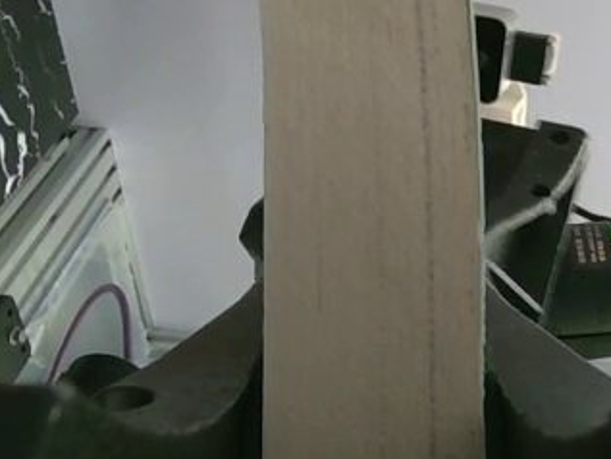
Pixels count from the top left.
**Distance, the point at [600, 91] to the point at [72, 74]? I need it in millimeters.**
484

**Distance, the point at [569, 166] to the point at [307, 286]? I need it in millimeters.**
235

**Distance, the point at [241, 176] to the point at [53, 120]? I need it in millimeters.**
192

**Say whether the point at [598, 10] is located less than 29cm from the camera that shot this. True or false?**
false

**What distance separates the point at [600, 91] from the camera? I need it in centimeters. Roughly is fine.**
63

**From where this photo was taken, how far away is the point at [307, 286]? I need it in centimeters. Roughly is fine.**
8

